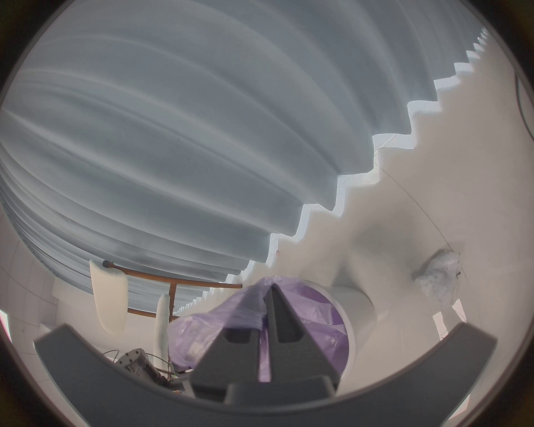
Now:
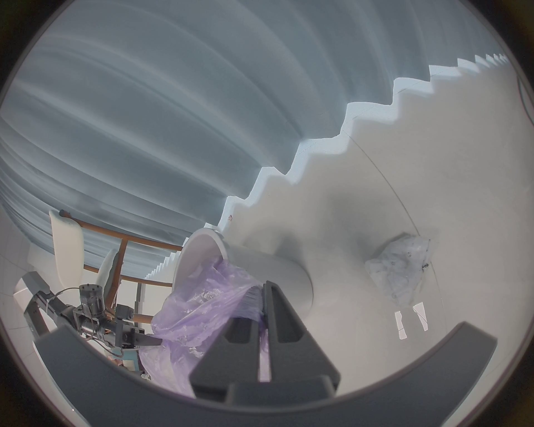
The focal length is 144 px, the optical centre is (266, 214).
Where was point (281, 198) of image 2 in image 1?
[329, 232]
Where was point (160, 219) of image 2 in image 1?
[207, 261]
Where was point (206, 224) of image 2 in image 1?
[251, 261]
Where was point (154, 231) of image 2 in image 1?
[197, 272]
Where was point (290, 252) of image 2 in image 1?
[347, 280]
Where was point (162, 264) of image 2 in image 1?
[199, 298]
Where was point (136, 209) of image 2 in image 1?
[182, 255]
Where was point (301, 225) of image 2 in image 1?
[354, 255]
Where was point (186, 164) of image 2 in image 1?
[238, 213]
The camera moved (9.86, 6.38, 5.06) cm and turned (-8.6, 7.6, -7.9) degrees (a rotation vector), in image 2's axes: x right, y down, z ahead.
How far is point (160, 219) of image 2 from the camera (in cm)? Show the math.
Same point in image 1: (207, 261)
Lens distortion: too large to triangulate
Depth by eye ≈ 59.4 cm
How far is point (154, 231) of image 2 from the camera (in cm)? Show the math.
Same point in image 1: (197, 272)
Lens distortion: too large to triangulate
Depth by eye ≈ 69.3 cm
